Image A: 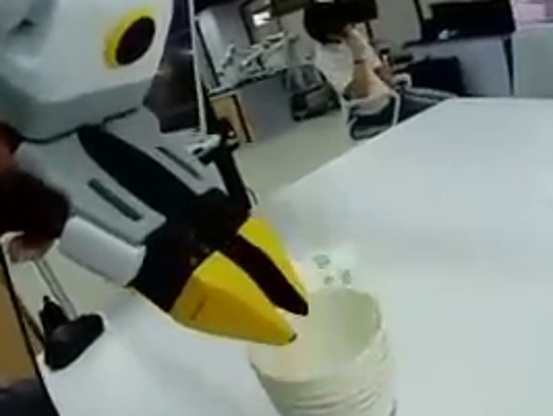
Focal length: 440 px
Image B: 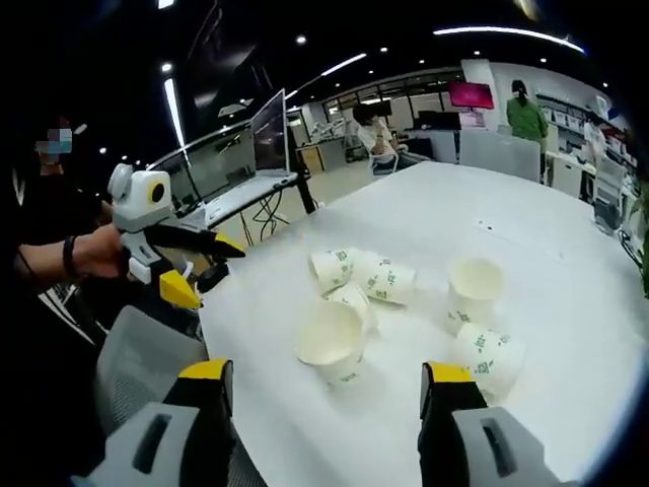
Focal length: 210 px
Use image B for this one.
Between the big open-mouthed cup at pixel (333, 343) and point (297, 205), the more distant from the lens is point (297, 205).
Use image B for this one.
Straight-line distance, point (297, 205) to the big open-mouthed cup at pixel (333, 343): 299.7 cm.
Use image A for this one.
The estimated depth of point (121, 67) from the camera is 17.2 cm.
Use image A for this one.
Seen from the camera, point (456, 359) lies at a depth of 30.8 cm.
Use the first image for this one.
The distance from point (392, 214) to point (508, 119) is 51.4 cm.
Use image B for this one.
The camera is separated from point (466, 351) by 16.8 cm.
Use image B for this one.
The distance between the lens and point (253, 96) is 363.4 cm.
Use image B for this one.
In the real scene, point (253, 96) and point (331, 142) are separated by 220.8 cm, point to point.
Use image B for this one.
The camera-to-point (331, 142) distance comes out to 434.6 cm.
